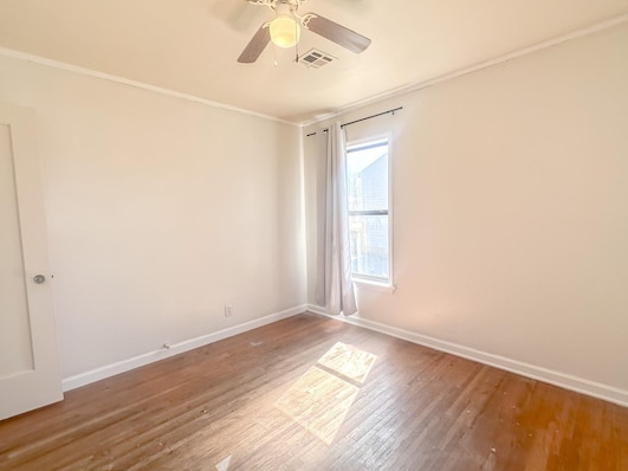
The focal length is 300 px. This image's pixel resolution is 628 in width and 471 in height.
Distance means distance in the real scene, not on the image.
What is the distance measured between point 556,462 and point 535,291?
1.15 meters

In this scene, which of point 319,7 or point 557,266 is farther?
point 557,266

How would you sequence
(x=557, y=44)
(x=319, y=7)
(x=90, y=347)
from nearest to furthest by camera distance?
(x=319, y=7) < (x=557, y=44) < (x=90, y=347)

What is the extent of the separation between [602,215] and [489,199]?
0.72 metres

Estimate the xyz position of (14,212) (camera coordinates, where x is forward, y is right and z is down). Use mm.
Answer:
(2127, -2052, -155)

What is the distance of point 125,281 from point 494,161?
3.29 meters

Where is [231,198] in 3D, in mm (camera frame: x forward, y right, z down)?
(3341, -906, -406)

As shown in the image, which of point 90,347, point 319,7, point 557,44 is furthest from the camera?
point 90,347

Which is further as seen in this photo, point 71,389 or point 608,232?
point 71,389

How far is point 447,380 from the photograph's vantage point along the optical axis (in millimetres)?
2316

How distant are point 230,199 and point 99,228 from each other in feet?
3.99

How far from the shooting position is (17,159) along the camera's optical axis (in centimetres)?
212

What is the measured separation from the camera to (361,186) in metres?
3.50

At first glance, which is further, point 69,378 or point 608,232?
point 69,378

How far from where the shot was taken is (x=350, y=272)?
3.50 m

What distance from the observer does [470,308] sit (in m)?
2.61

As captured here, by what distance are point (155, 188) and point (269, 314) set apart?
1.91 metres

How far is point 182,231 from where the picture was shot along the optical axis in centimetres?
299

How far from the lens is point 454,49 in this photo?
7.22ft

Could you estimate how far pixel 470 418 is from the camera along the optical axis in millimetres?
1881

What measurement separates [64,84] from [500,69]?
3.39 meters

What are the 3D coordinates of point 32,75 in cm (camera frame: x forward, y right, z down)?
(225, -203, -115)

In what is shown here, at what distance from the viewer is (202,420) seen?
198cm
